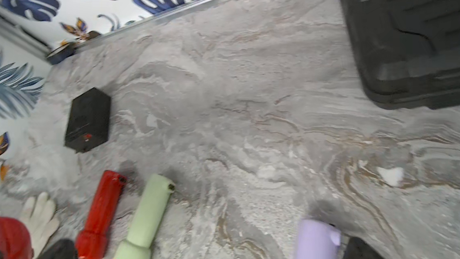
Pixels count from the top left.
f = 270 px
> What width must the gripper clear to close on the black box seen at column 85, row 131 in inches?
3.1in
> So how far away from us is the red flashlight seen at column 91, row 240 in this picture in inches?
15.8in
